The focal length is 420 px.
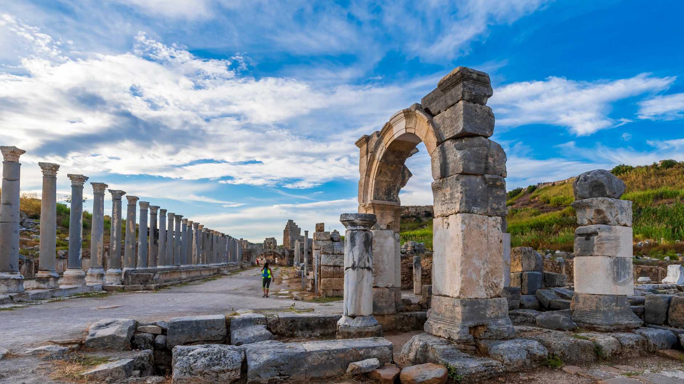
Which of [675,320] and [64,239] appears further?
[64,239]

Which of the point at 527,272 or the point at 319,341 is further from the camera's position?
the point at 527,272

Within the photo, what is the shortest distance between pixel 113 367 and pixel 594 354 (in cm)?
689

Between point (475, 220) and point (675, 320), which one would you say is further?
point (675, 320)

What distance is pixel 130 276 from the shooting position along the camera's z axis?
1720 centimetres

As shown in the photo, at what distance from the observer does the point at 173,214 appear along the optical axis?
1057 inches

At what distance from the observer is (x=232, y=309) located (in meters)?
10.7

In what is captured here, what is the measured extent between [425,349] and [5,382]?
17.1ft

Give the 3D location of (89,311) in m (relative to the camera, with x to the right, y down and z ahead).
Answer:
(-6.12, 2.91, 10.11)

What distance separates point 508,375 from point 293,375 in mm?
2877

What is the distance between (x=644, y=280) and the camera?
16.4 m

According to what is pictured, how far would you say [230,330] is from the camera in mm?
7312

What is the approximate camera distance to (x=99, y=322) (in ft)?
23.0

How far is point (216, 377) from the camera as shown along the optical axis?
204 inches

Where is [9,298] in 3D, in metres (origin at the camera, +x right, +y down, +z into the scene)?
(-9.12, 2.92, 11.46)

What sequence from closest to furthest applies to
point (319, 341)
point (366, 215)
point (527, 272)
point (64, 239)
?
point (319, 341), point (366, 215), point (527, 272), point (64, 239)

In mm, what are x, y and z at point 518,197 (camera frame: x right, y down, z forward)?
(20419, 667, 48187)

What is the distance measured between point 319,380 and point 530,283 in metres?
7.25

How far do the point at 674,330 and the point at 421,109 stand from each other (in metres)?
6.07

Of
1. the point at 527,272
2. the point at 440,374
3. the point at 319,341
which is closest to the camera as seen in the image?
the point at 440,374

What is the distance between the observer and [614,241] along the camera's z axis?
7772 millimetres

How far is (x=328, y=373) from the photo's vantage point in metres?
5.65

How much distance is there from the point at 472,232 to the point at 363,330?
254cm
